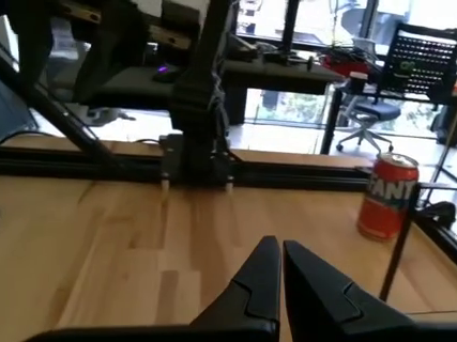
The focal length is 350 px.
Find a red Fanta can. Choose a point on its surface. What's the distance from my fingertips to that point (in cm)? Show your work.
Where the fingertips would meet: pixel (288, 253), depth ≈ 10.9 cm
Red Fanta can: pixel (393, 181), depth ≈ 47.3 cm
Ahead = object depth − fingertip depth = 47.3 − 10.9 = 36.4 cm
Right of the fingertips ≈ 17.8 cm
Down from the fingertips ≈ -3.6 cm
Total distance = √(ahead² + right² + down²) = √(36.4² + 17.8² + (-3.6)²) = 40.7 cm
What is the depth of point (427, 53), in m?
2.111
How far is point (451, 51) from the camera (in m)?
2.124
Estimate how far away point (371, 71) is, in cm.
229.9
